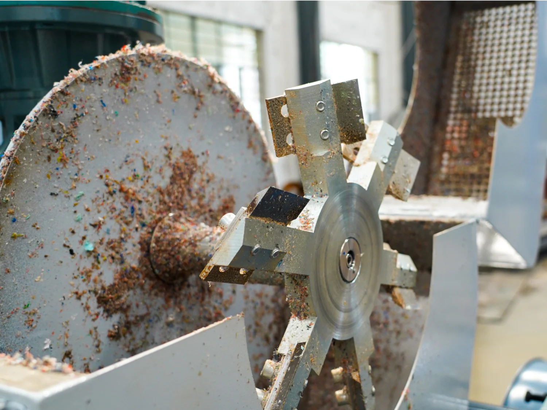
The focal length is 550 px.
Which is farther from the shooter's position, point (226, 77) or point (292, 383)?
point (226, 77)

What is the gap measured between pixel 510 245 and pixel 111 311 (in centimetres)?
93

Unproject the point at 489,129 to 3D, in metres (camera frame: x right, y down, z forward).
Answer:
(0.67, -0.23, 1.71)

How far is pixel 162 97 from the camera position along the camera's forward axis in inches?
35.4

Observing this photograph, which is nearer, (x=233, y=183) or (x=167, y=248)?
(x=167, y=248)

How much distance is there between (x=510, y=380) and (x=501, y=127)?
1.45 meters

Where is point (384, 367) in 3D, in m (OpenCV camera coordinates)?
(0.24, 0.35, 1.18)

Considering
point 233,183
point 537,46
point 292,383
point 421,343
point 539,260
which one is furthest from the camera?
point 539,260

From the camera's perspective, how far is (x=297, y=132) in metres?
0.70

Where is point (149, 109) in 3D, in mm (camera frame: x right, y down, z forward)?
(-199, -153, 881)

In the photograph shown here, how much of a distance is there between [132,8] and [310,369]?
647mm

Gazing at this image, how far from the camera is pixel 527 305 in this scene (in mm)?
3127

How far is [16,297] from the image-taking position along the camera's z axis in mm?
708

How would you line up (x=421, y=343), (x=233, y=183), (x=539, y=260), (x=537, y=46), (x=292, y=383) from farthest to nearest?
(x=539, y=260), (x=537, y=46), (x=233, y=183), (x=421, y=343), (x=292, y=383)

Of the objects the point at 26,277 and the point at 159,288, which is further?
the point at 159,288

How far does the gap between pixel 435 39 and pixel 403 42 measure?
19.5ft

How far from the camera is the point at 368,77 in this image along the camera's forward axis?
23.5 ft

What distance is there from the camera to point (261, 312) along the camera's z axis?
114 cm

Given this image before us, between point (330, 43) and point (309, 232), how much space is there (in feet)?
18.7

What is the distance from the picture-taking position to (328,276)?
71 cm

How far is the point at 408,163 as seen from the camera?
2.96ft

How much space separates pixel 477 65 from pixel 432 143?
0.29 meters

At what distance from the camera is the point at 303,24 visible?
5.25m
